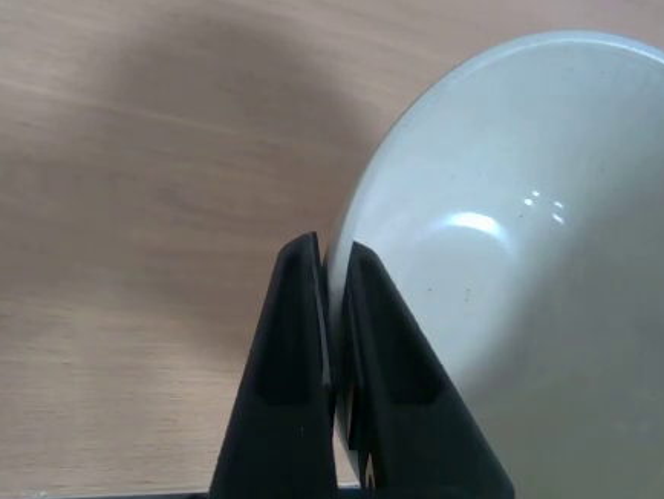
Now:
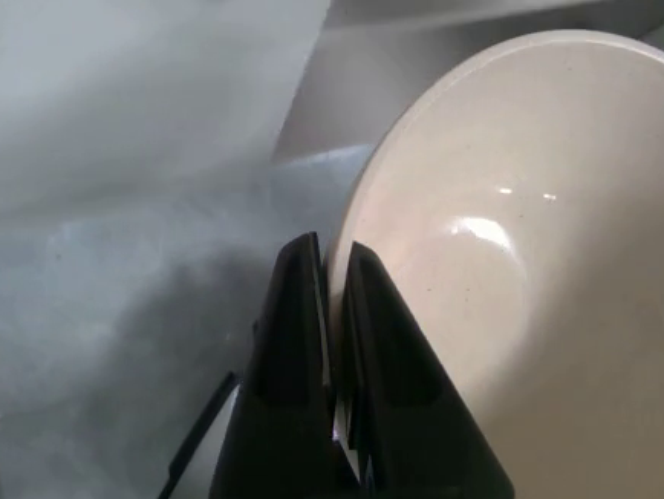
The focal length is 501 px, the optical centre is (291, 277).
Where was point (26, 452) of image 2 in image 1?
out of view
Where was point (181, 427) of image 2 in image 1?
out of view
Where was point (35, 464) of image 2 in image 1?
out of view
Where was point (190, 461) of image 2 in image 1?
out of view
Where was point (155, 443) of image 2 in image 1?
out of view
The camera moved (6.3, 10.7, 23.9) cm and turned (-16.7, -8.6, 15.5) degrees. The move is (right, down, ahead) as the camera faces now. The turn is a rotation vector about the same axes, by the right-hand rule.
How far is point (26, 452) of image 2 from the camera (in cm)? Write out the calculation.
Same point in image 1: out of view, so can't triangulate
Depth by eye ≈ 66.9 cm
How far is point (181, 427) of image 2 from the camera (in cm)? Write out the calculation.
Same point in image 1: out of view, so can't triangulate
Depth by eye ≈ 70.8 cm
